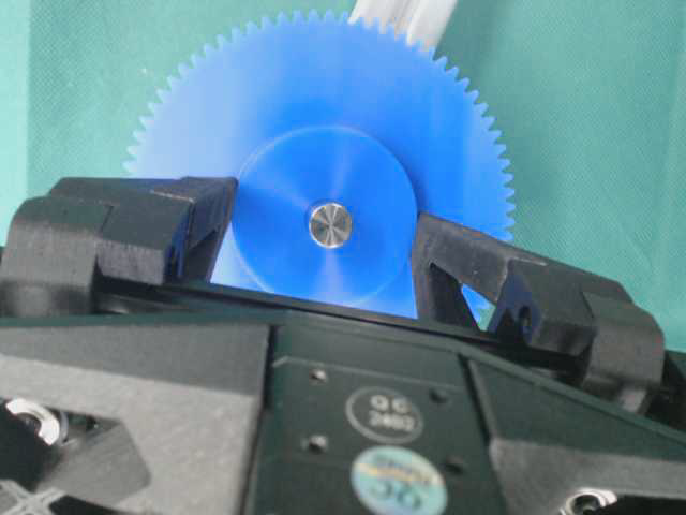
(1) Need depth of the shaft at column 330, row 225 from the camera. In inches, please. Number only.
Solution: 7.1
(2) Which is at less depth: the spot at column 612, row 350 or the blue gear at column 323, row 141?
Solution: spot at column 612, row 350
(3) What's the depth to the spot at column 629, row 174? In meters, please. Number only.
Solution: 0.270
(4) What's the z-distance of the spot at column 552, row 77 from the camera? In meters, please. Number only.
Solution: 0.262
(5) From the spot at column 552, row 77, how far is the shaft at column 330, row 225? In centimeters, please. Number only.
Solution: 13.1
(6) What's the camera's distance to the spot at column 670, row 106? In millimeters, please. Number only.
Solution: 266
